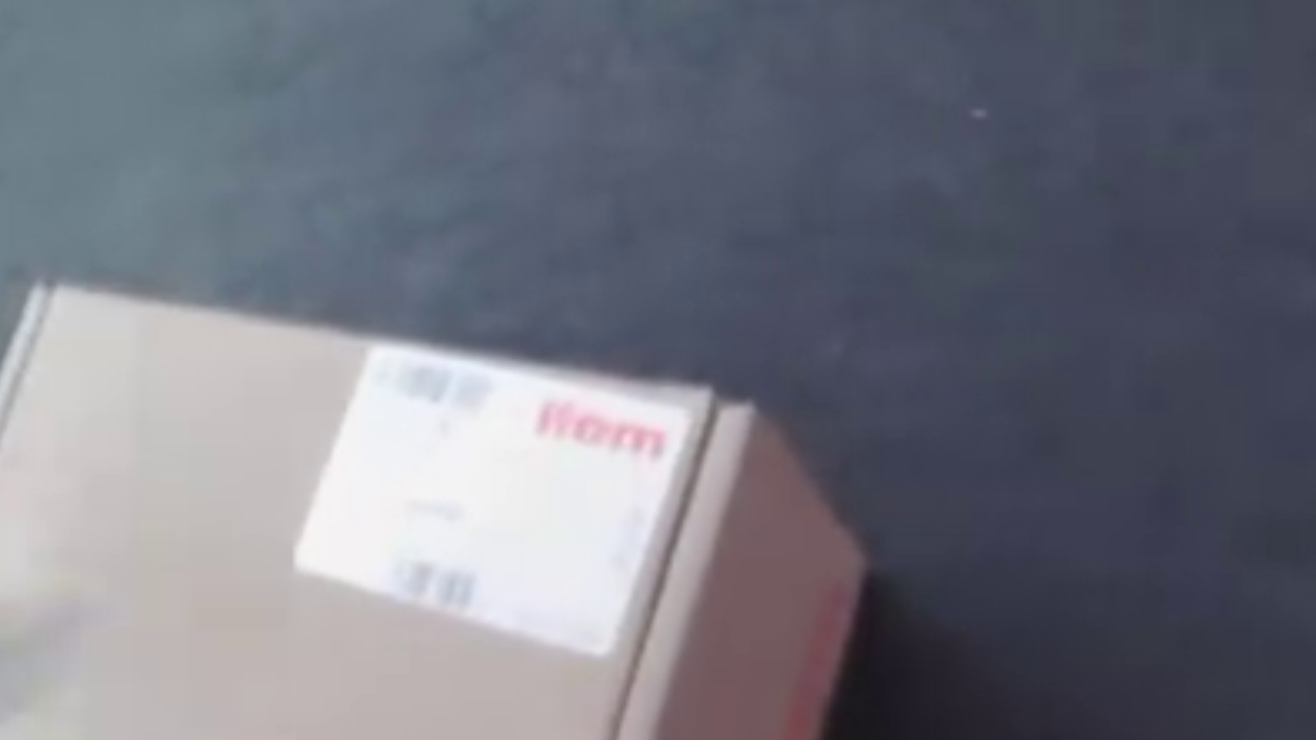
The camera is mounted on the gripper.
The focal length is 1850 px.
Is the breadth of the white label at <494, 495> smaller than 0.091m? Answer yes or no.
Yes.
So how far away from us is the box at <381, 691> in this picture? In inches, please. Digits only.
12.1
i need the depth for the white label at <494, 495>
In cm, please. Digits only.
31.5
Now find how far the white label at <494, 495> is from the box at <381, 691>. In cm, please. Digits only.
4.0
